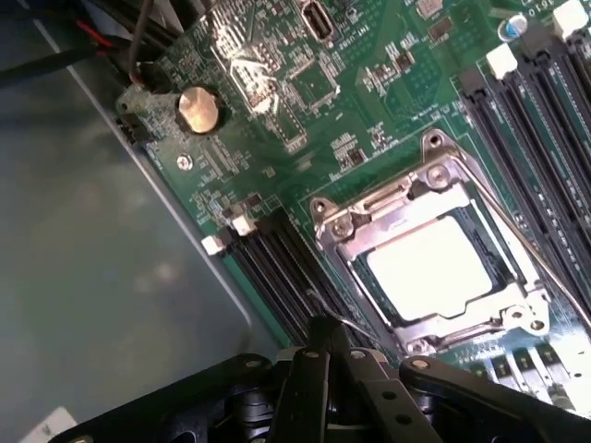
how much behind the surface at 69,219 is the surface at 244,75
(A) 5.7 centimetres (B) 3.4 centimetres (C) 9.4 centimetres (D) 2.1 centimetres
D
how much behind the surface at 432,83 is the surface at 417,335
3.2 centimetres.
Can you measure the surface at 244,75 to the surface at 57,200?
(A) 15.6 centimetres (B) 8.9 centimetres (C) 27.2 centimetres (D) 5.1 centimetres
B
